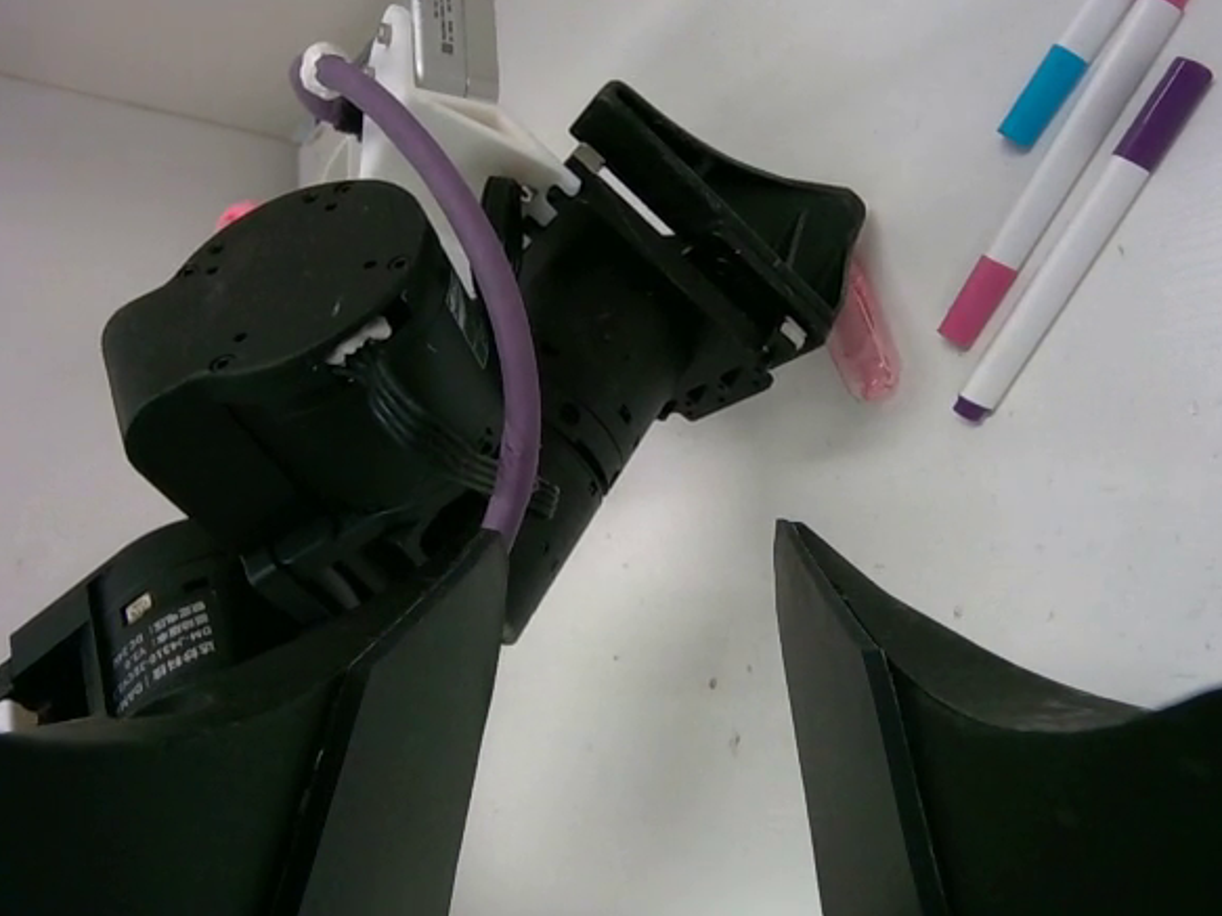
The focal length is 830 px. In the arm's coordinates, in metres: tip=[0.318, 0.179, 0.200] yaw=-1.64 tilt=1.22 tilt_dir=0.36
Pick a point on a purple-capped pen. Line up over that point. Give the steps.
Purple-capped pen: at (1183, 84)
Spot straight below the gripper: (1067, 543)
Error right in the image: about 0.050 m
Error up in the image: about 0.130 m
Image right, in the arm's axes = (cos(yaw), sin(yaw)) = (cos(-1.64), sin(-1.64)) = (-0.069, -0.998)
Image up, in the arm's axes = (-sin(yaw), cos(yaw)) = (0.998, -0.069)
Move = error right * image right + error up * image up = 0.050 * (-0.069, -0.998) + 0.130 * (0.998, -0.069) = (0.126, -0.059) m
Goal = tip + move = (0.318, 0.179) + (0.126, -0.059) = (0.444, 0.120) m
Distance to move = sqrt(0.126^2 + (-0.059)^2) = 0.139 m
Already lined up (within 0.02 m)? 0.139 >= 0.02, so no
